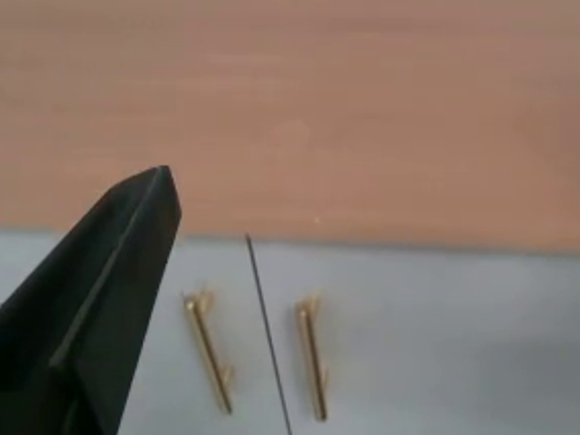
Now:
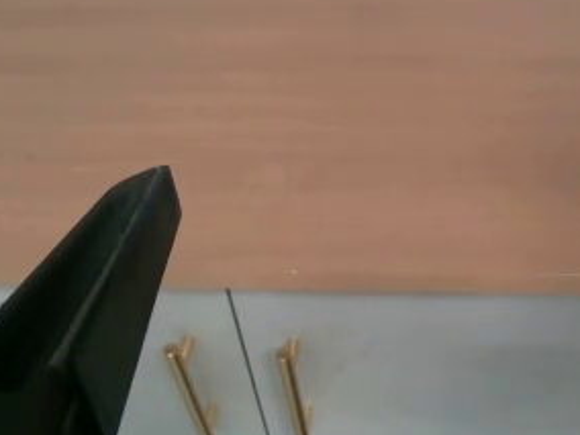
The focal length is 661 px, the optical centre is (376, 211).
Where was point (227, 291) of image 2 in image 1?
[248, 239]
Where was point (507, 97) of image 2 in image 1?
[536, 63]
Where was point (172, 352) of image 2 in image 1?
[192, 302]
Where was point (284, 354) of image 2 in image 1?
[304, 308]
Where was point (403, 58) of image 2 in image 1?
[431, 24]
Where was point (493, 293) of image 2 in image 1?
[518, 249]
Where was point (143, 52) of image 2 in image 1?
[171, 13]
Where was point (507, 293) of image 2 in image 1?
[533, 249]
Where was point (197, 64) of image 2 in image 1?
[223, 25]
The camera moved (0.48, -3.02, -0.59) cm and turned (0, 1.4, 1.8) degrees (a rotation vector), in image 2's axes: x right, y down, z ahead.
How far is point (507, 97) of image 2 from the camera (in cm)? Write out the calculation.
Same point in image 1: (536, 63)
Lens distortion: small
Without the rotation = (536, 63) rotated by (0, -1.4, -1.8) degrees = (514, 59)
Disparity in y = 59 - 97 = -38 px
Pixels from centre = 59 - 211 = -152 px
Depth = (focal length * move down - pixels from centre * move ahead) / disparity = (661 * (-3.02) - (-152) * (-0.59)) / (-38) = (-1996.22 - 89.68) / (-38) = -2085.9 / (-38) = 54.9 cm
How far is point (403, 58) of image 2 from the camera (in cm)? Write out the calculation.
Same point in image 1: (431, 24)
Lens distortion: small
Without the rotation = (431, 24) rotated by (0, -1.4, -1.8) degrees = (409, 23)
Disparity in y = 23 - 58 = -35 px
Pixels from centre = 23 - 211 = -188 px
Depth = (focal length * move down - pixels from centre * move ahead) / disparity = (661 * (-3.02) - (-188) * (-0.59)) / (-35) = (-1996.22 - 110.92) / (-35) = -2107.14 / (-35) = 60.2 cm
